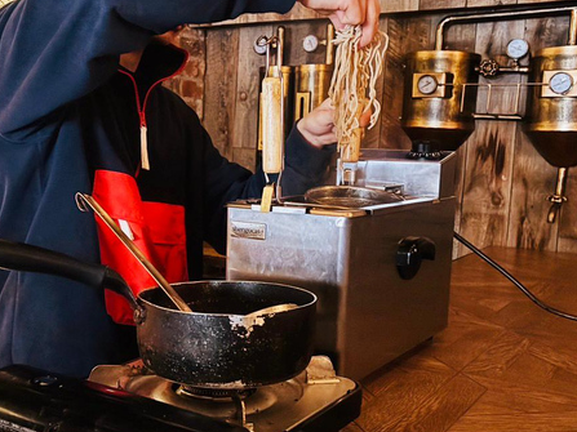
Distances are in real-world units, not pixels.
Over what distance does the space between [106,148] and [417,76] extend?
5.36 feet

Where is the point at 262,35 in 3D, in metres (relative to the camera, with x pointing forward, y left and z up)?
(3.03, 0.12, 0.82)

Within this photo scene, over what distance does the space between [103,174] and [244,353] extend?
23.3 inches

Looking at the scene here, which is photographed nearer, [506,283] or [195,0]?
[195,0]

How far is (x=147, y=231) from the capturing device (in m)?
1.30

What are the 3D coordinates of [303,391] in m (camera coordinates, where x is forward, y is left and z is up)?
(0.77, -0.02, -0.20)

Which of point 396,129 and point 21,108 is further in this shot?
point 396,129

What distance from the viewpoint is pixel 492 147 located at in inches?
108

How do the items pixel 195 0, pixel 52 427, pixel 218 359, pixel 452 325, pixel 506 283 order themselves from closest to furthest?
pixel 52 427
pixel 218 359
pixel 195 0
pixel 452 325
pixel 506 283

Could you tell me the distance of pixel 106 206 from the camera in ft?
3.66

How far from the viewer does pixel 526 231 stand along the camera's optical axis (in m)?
2.72

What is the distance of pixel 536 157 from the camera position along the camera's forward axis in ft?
8.75

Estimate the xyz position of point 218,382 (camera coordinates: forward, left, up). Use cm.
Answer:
(65, 7, -16)

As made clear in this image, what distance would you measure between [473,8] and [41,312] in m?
2.17

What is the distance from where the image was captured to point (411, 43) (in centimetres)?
283

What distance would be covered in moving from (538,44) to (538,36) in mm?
29

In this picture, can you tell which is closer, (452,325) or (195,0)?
(195,0)

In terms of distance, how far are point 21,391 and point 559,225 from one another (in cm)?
238

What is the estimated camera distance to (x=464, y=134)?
2552 mm

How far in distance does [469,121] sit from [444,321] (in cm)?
148

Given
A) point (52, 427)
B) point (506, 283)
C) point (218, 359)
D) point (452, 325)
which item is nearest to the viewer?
point (52, 427)

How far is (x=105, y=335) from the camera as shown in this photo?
111 centimetres

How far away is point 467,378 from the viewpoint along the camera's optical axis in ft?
3.43
